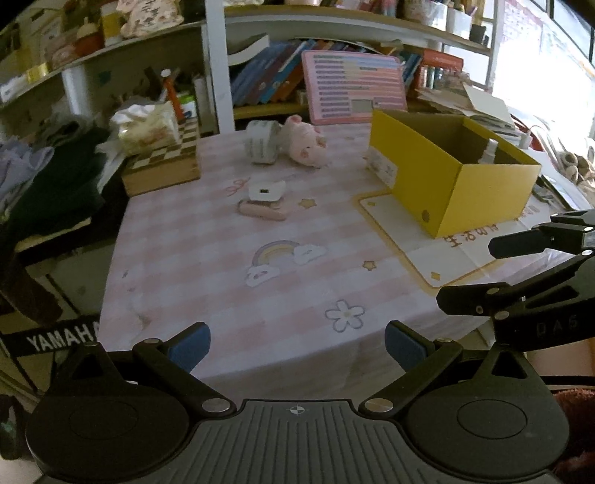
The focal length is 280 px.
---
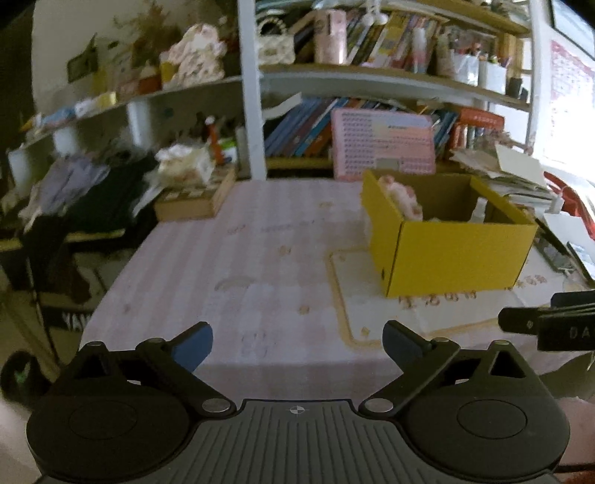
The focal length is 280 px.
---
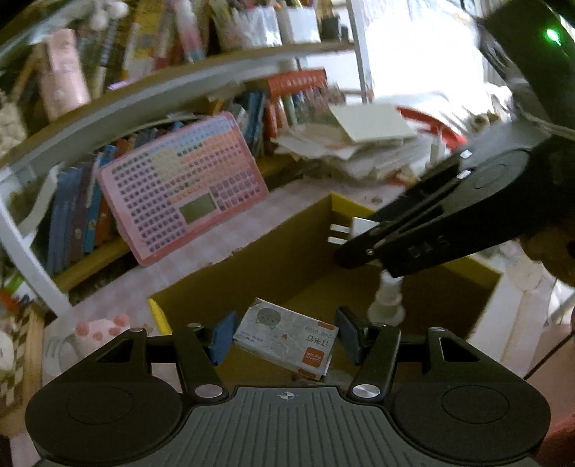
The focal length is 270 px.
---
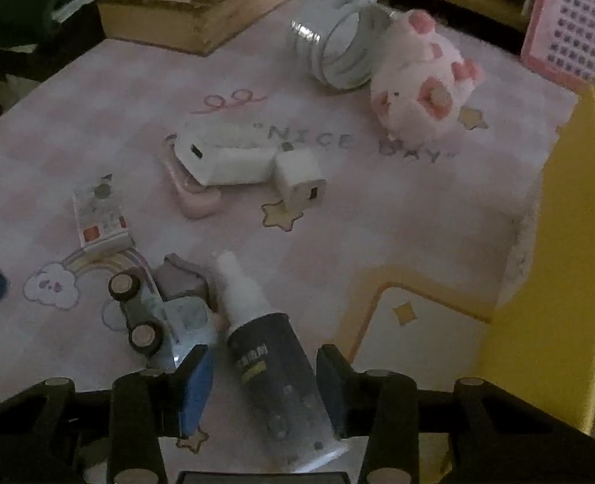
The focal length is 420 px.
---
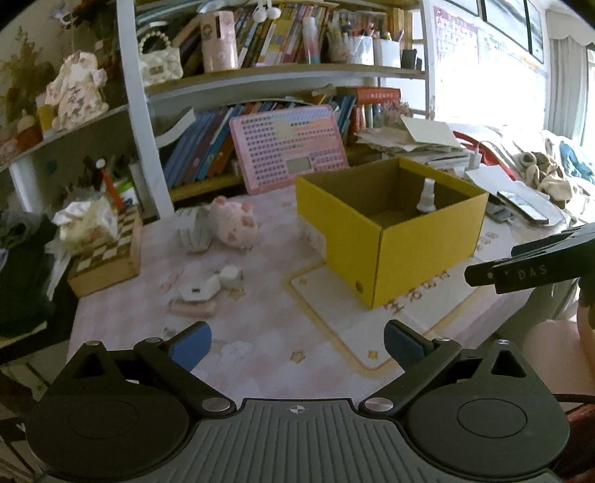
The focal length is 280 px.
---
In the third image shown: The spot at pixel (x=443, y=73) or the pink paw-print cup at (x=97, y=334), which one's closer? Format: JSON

{"result": "pink paw-print cup at (x=97, y=334)"}

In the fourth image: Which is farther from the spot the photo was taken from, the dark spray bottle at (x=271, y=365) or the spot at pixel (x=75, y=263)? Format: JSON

{"result": "spot at pixel (x=75, y=263)"}

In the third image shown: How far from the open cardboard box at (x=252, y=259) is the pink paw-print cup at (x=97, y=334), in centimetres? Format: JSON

{"result_cm": 22.2}

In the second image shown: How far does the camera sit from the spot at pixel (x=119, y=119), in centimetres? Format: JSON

{"result_cm": 87.9}

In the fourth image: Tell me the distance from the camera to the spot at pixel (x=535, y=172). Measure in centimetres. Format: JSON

{"result_cm": 31.3}

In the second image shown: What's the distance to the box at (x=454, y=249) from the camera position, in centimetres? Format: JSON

{"result_cm": 31.9}

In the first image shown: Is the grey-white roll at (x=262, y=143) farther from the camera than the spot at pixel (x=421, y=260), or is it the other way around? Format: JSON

{"result": "grey-white roll at (x=262, y=143)"}

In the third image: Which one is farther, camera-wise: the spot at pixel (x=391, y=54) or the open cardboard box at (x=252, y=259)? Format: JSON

{"result": "spot at pixel (x=391, y=54)"}

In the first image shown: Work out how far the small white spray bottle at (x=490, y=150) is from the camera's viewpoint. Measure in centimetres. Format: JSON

{"result_cm": 36.3}

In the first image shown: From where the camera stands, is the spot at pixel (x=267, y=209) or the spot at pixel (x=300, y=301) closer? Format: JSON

{"result": "spot at pixel (x=300, y=301)"}

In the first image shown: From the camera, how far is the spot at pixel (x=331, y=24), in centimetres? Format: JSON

{"result_cm": 67.5}

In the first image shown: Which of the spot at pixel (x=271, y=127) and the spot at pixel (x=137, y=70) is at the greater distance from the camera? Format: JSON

{"result": "spot at pixel (x=137, y=70)"}

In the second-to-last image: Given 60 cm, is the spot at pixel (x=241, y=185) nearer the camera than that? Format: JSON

{"result": true}

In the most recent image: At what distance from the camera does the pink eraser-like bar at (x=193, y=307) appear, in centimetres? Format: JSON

{"result_cm": 35.6}

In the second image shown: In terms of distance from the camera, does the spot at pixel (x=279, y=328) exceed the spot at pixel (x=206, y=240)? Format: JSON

{"result": false}

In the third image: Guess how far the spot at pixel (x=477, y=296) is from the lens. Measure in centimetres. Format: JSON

{"result_cm": 19.6}

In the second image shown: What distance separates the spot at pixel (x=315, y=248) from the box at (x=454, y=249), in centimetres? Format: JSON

{"result_cm": 23.2}

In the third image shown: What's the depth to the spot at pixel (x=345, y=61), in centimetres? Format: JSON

{"result_cm": 88.3}

